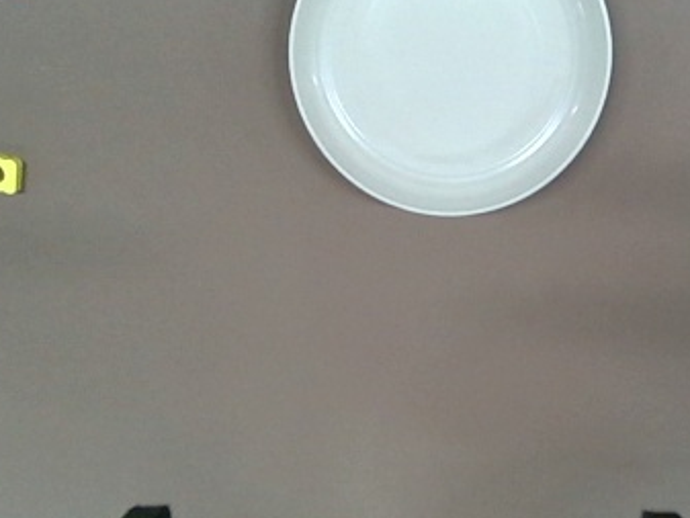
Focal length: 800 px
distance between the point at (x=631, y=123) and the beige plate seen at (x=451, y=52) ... 129 mm
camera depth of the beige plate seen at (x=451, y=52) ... 496 mm
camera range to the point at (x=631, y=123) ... 502 mm
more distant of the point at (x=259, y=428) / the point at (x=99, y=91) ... the point at (x=259, y=428)
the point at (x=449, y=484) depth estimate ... 620 mm
